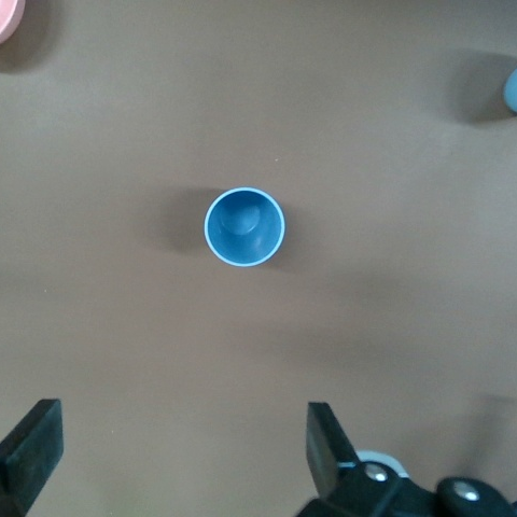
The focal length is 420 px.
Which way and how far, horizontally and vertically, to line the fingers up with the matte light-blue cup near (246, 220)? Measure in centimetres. right by 5.1; up by 6.8
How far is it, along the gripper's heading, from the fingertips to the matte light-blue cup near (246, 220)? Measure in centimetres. 35.8
